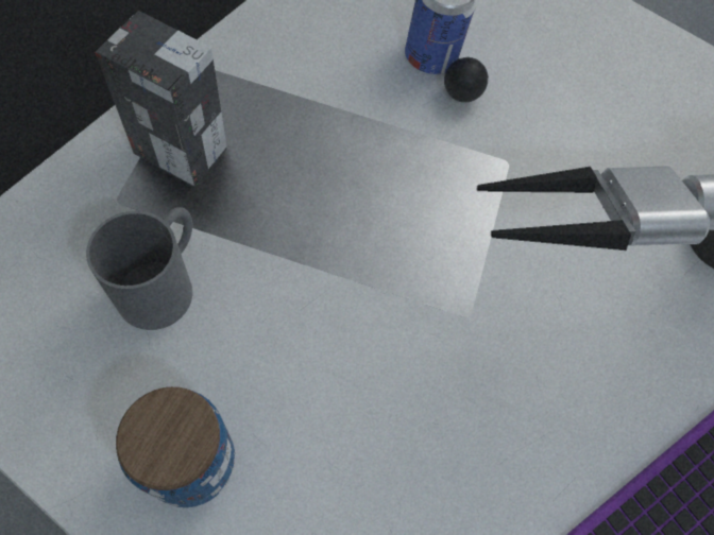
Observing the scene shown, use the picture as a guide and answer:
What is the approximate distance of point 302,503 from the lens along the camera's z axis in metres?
0.617

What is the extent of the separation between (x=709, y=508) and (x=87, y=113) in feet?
3.483

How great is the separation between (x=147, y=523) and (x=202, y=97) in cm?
42.6

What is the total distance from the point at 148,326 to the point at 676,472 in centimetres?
56.0

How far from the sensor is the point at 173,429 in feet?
1.669

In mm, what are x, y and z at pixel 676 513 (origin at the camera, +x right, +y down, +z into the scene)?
(314, 242, 633)

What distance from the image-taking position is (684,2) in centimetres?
228.7

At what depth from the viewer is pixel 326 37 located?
0.877 metres

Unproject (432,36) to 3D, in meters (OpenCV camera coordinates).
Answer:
(0.095, -0.290, 0.801)

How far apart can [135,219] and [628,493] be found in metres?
0.556

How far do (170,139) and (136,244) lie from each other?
0.120 m

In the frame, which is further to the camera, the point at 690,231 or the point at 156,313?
the point at 156,313

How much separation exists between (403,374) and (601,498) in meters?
0.233

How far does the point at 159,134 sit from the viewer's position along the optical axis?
0.688 m

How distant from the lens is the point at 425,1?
77.2 centimetres

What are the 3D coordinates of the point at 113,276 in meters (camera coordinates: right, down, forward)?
(-0.256, 0.009, 0.665)

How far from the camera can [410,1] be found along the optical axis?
92.1 centimetres

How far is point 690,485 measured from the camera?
0.646 meters

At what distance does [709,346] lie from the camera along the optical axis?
0.730 meters
